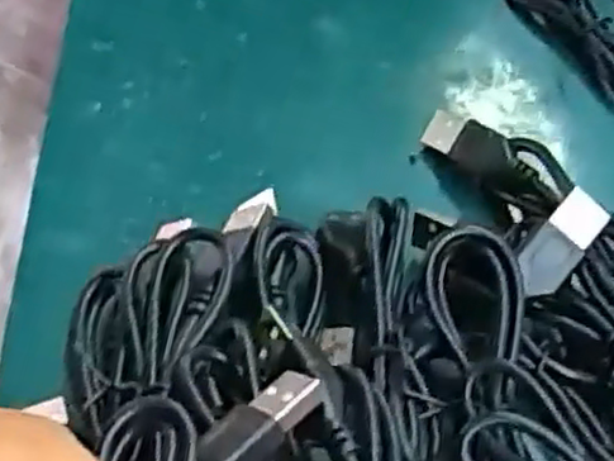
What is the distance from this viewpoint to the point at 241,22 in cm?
32.2

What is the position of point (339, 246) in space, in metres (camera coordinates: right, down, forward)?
(0.009, 0.004, 0.240)

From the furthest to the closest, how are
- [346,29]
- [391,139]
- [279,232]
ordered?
1. [346,29]
2. [391,139]
3. [279,232]

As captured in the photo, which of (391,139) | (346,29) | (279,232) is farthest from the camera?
(346,29)

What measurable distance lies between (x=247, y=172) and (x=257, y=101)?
0.03m

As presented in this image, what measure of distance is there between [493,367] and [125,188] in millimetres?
123

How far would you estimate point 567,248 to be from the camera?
0.744 feet

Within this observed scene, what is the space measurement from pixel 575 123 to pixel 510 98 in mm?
23

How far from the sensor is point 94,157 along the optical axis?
0.28 m

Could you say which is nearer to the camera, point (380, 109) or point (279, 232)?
point (279, 232)

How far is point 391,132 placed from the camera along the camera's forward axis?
0.29 metres

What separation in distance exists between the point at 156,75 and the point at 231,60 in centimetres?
2.5

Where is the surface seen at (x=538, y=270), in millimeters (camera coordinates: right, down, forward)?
(57, 10, 225)

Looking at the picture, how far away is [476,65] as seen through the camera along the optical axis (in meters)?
0.31

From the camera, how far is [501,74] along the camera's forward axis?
12.01 inches

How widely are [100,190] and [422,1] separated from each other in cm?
13.7

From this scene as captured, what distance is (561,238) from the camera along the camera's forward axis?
0.23m

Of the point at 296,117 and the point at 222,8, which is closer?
the point at 296,117

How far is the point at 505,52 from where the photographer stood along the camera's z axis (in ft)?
1.02

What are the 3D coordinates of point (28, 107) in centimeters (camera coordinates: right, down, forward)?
(-19.6, -8.8, 66.8)

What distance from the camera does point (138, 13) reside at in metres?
0.32

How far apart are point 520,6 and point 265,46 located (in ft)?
0.31

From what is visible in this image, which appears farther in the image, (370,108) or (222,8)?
(222,8)
